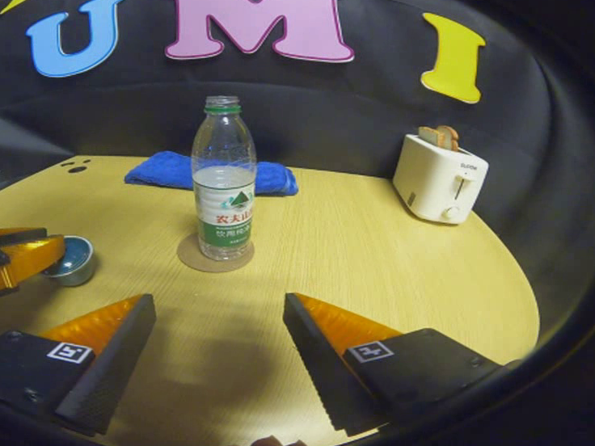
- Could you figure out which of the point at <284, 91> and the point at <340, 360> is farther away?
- The point at <284, 91>
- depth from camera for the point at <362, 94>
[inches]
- Approximately 17.5 inches
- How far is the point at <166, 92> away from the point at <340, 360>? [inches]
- Approximately 23.2 inches
